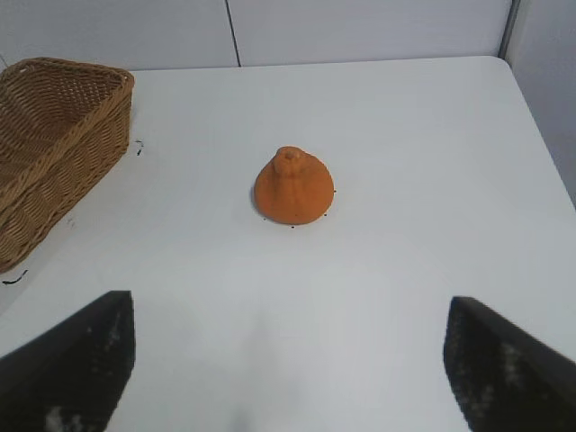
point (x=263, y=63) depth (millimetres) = 703
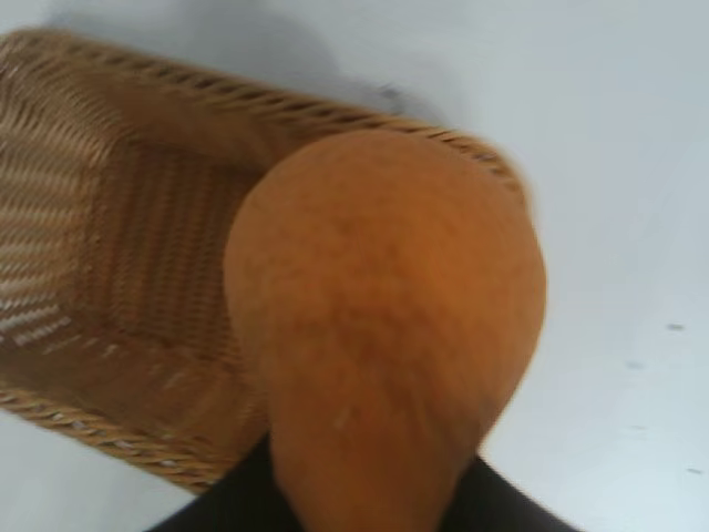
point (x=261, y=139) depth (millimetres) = 292
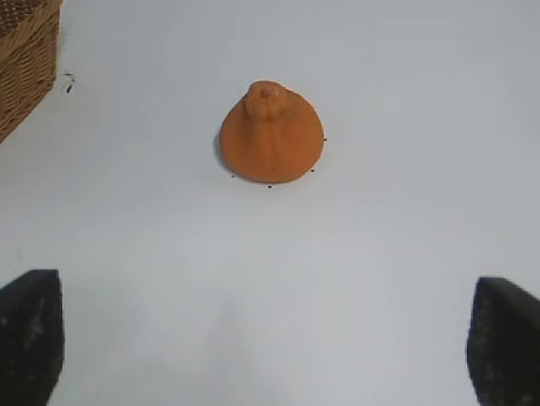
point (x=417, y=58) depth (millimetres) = 564
